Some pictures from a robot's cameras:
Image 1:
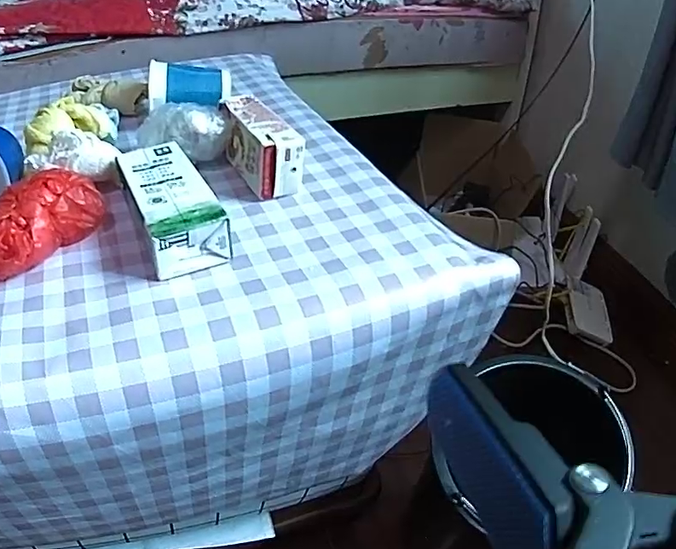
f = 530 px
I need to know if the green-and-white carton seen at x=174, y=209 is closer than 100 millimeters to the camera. no
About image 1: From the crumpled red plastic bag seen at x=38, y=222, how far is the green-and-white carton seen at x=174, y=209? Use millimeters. 98
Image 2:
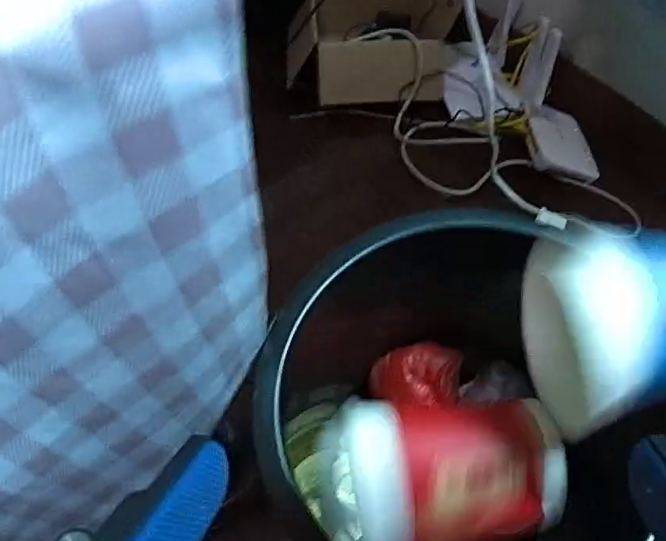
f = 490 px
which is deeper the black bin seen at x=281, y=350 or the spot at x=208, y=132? black bin seen at x=281, y=350
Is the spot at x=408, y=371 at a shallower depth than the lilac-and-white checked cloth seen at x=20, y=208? no
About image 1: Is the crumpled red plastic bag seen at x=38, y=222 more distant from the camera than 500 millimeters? no
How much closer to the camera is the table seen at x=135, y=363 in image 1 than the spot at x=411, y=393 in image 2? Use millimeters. 75
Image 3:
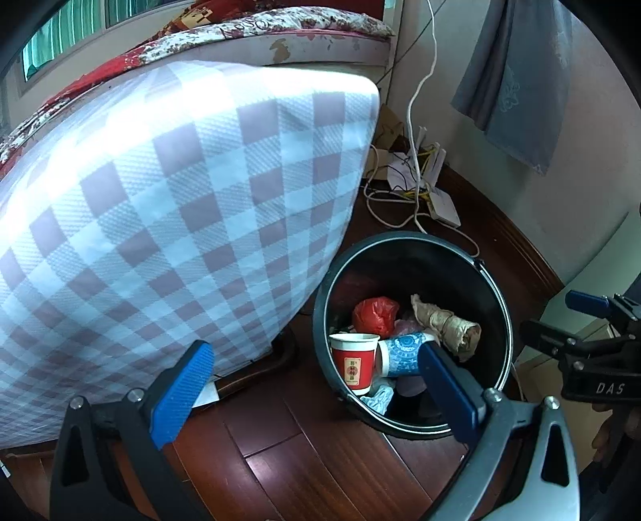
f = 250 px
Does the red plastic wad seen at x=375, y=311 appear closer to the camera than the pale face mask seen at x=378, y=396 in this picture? no
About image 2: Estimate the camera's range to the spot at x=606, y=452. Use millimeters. 273
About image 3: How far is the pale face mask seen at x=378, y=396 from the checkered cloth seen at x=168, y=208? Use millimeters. 335
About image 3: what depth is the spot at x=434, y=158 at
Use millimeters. 631
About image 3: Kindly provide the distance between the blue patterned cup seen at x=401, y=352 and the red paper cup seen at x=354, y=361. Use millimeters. 65
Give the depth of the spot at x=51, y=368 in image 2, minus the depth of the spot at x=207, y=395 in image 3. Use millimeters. -173
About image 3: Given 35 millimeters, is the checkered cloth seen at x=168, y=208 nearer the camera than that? no
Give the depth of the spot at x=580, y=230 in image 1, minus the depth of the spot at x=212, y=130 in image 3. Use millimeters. 930
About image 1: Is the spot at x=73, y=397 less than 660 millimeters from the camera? yes
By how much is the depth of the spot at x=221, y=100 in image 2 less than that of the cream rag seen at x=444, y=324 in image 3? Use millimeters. 185
